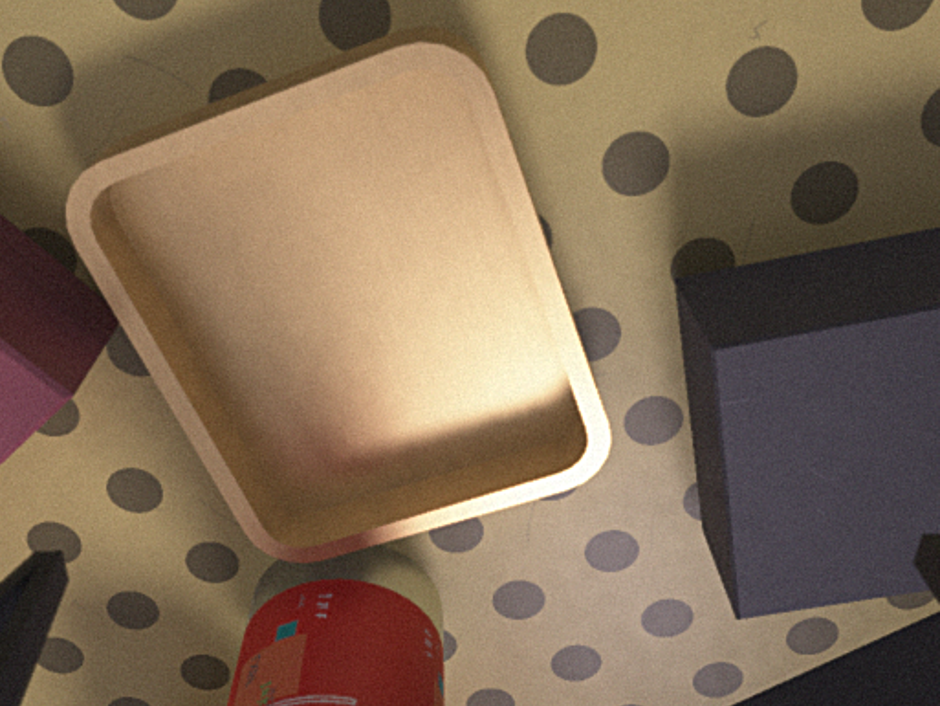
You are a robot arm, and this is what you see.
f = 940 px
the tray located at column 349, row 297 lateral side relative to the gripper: left
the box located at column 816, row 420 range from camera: 19.3 cm
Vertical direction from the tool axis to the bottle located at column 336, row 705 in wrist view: down
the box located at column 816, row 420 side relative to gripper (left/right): right
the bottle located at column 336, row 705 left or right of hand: left
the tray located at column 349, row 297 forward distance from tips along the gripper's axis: 11.4 cm
